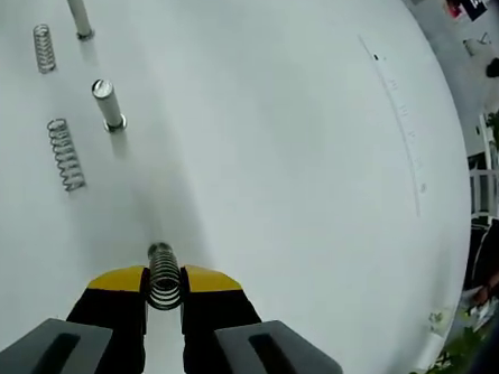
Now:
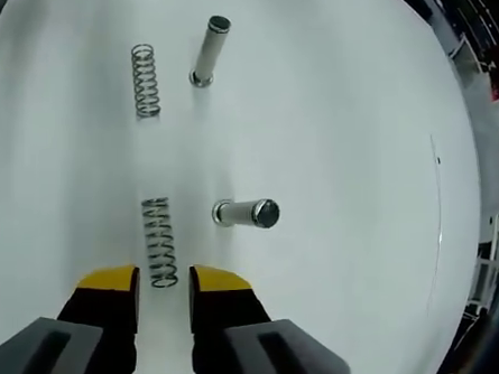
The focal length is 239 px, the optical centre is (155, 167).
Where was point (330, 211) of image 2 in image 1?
[226, 102]
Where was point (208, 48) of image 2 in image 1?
[74, 10]
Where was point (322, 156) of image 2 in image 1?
[205, 60]
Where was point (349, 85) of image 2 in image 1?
[234, 3]
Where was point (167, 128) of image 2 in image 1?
[66, 77]
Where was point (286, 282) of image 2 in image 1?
[195, 172]
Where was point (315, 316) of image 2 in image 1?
[249, 206]
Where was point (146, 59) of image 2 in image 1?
[44, 36]
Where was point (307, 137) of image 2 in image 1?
[186, 49]
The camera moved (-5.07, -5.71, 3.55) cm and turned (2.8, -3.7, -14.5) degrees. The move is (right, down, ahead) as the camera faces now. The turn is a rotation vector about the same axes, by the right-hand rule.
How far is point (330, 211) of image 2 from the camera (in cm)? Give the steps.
Match in image 1: (226, 102)
Lens distortion: too large to triangulate
Estimated depth ≈ 13.8 cm
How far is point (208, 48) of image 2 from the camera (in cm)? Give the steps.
Match in image 1: (74, 10)
Lens distortion: too large to triangulate
Estimated depth ≈ 12.0 cm
